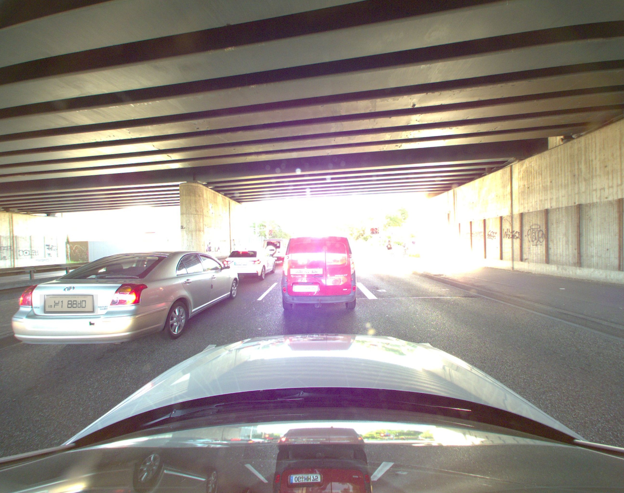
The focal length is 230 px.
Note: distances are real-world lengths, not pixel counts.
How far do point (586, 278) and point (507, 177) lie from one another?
508 centimetres

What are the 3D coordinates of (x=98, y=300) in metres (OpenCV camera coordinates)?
(-2.84, 0.71, 3.04)

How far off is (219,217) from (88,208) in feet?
52.4

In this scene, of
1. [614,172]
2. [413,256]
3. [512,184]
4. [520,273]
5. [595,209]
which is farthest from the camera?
[413,256]

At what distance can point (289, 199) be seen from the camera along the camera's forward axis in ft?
63.9

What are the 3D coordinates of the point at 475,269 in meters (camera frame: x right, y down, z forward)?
(7.43, 1.14, 10.93)

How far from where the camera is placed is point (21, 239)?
2040 centimetres

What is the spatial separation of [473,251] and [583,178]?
19.5 feet

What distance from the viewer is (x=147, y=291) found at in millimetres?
3324

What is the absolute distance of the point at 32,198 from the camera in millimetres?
16408

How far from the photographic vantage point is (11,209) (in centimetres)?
2013

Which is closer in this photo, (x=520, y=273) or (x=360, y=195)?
(x=520, y=273)

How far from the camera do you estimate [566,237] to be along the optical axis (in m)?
8.00

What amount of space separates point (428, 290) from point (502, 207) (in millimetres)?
6678

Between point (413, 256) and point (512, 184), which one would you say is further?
point (413, 256)

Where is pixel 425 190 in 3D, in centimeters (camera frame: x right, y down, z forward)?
(834, -413, 1788)

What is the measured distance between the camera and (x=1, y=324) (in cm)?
420

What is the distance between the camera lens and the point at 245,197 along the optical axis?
59.8 ft

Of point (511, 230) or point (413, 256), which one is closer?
point (511, 230)

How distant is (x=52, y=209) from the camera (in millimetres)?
20686

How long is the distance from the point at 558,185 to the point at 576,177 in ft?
2.10

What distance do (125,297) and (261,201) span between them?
1731 cm

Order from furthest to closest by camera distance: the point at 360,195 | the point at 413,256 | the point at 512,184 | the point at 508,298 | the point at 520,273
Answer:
the point at 413,256 → the point at 360,195 → the point at 512,184 → the point at 520,273 → the point at 508,298
